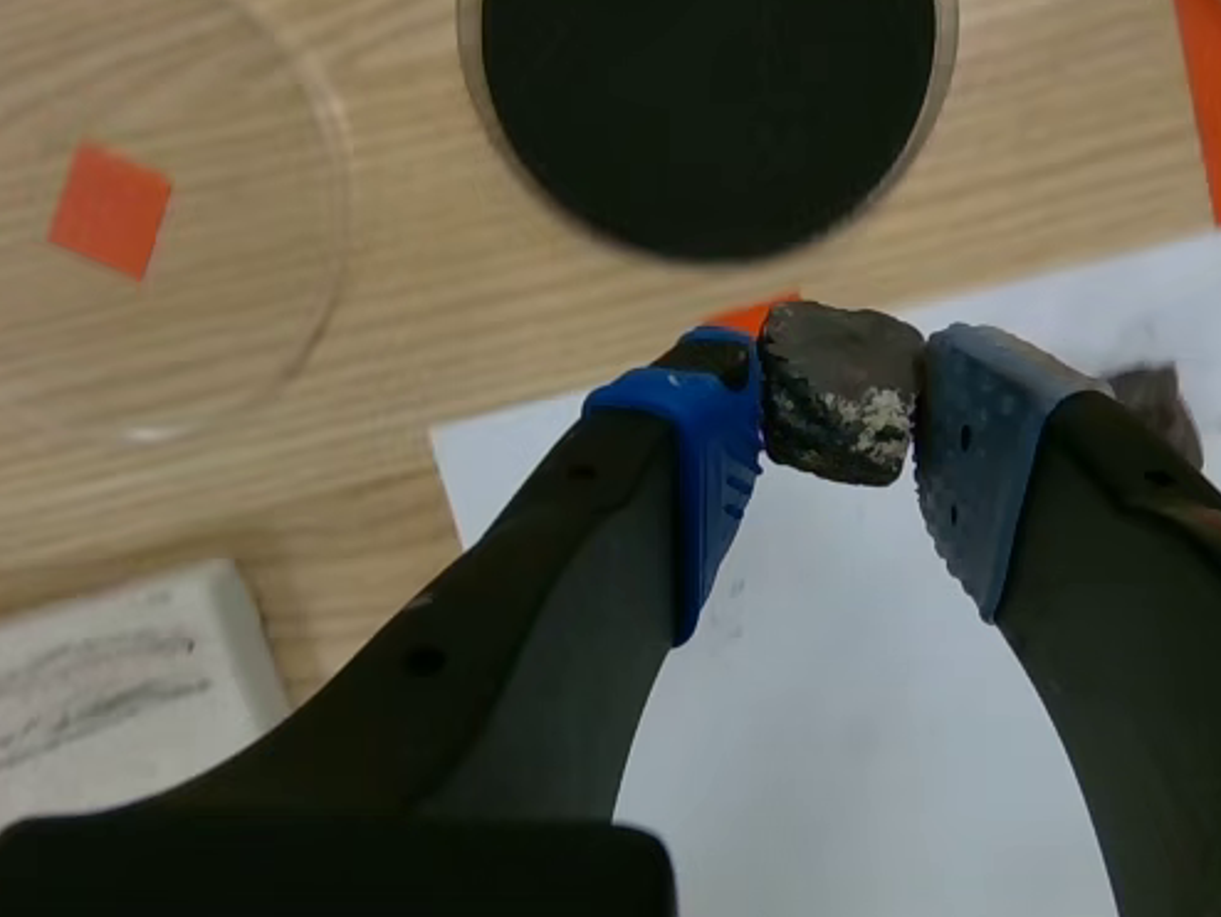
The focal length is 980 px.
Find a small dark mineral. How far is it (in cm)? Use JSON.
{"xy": [841, 394], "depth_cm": 13.6}
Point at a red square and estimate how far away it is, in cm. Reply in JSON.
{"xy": [132, 213], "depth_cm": 18.6}
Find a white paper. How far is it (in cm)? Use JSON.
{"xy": [947, 757], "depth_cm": 20.1}
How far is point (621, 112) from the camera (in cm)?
18.3
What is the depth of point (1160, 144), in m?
0.188
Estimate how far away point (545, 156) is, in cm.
18.3
